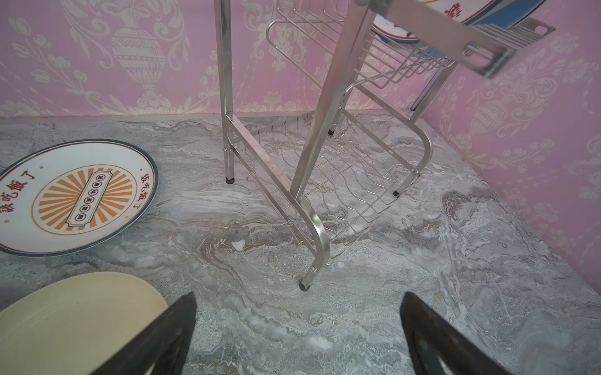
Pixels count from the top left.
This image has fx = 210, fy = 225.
The gap from the gripper tips to the dish rack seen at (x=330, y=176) is around 0.411 meters.
The gap from the gripper tips to the yellow plate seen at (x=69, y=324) is around 0.322 meters.
